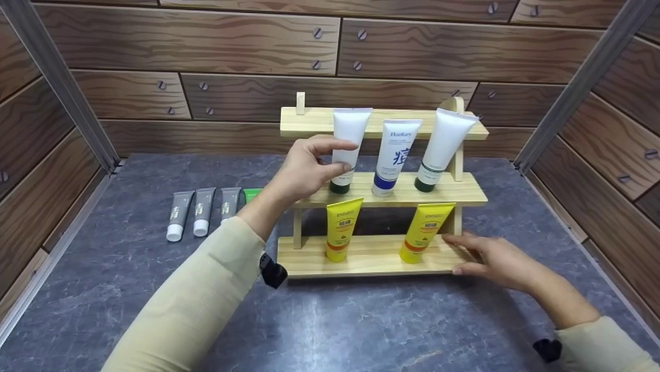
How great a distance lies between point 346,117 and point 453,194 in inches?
10.55

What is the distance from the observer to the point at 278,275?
0.399m

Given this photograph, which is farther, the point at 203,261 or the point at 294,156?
the point at 294,156

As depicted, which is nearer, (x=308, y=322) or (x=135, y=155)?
(x=308, y=322)

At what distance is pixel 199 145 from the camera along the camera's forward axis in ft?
2.528

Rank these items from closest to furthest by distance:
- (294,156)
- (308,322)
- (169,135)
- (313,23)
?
1. (294,156)
2. (308,322)
3. (313,23)
4. (169,135)

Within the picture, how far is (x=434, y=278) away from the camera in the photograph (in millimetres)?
555

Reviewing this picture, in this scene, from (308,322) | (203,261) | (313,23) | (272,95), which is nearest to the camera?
(203,261)

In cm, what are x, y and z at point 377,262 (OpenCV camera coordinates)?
(10.8, 15.4, 52.2)

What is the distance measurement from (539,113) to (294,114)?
2.269 ft

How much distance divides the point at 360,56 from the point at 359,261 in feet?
1.431

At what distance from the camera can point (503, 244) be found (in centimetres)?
47.5

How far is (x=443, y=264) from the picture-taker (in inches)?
20.86

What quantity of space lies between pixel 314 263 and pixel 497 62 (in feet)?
2.026

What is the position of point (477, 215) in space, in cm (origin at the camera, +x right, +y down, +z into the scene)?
(38.6, 8.6, 68.4)

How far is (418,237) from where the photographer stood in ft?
1.555

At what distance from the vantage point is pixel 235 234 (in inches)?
13.57

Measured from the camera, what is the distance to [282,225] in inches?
24.31

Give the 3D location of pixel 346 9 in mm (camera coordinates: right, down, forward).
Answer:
(54, -340, 559)

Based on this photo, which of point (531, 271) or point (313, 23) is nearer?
point (531, 271)

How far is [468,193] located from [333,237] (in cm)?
27.9

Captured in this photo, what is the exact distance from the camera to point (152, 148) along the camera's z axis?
2.516 ft

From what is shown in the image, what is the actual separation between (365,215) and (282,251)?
0.222 meters
